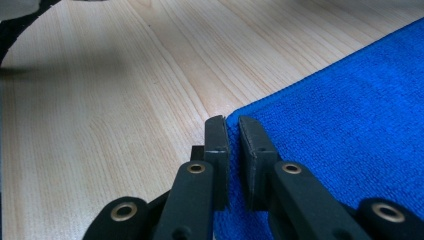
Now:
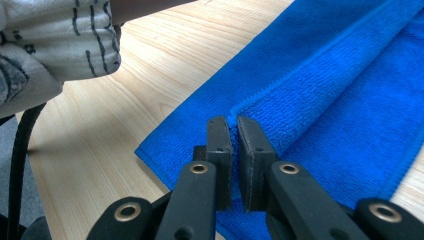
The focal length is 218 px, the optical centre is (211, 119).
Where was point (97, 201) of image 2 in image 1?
out of view
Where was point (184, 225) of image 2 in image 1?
on the gripper
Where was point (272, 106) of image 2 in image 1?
moved
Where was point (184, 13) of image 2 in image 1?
out of view
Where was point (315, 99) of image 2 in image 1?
moved
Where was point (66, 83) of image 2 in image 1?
[84, 19]
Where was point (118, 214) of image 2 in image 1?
on the gripper
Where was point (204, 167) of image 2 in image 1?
on the gripper
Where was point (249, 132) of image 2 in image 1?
on the gripper
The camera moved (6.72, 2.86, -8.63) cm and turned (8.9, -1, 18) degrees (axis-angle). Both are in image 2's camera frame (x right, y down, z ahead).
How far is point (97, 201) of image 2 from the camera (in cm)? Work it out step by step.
In image 1: out of view, so can't triangulate
Depth by eye ≈ 16.7 cm
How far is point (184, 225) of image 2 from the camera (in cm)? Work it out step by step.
In image 1: it moves with the camera, so can't triangulate
Depth by eye ≈ 4.7 cm
